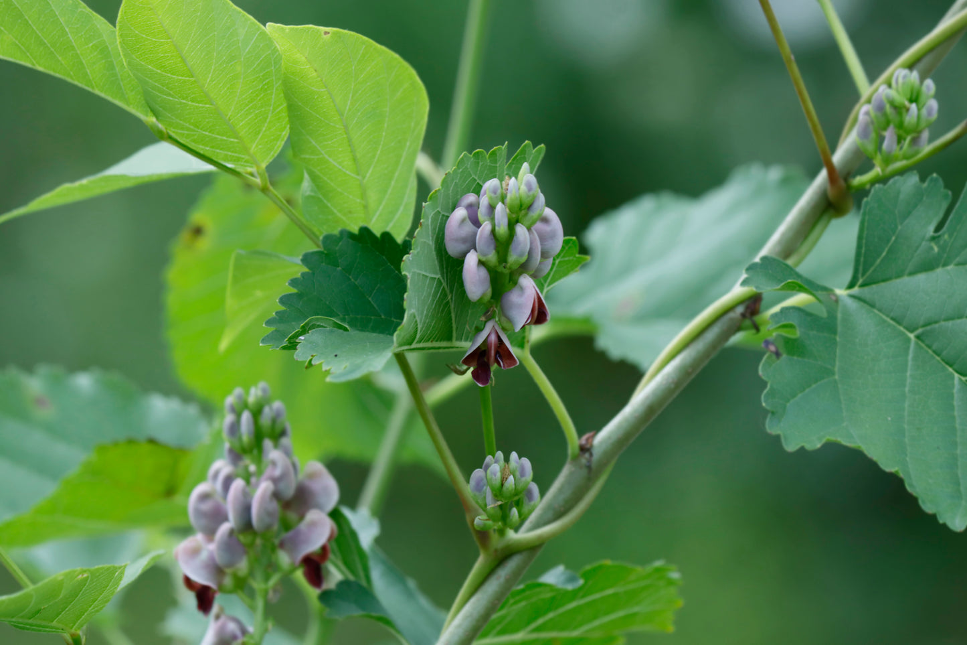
Before I pick it up, is the green leaflet near <353, 127> wider than 1.4 cm?
yep
Can you tell me whether the bud cluster near <256, 508> or the open flower near <489, 353> is closer to the camera? Answer in a sentence.
The open flower is nearer the lens.
Can I get the width of the open flower near <489, 353>? Tell me briefly.
1.1 cm wide.
How far does the camera sit from the green stem near <553, 402>? Tell me briefly.
24.0 cm or so.
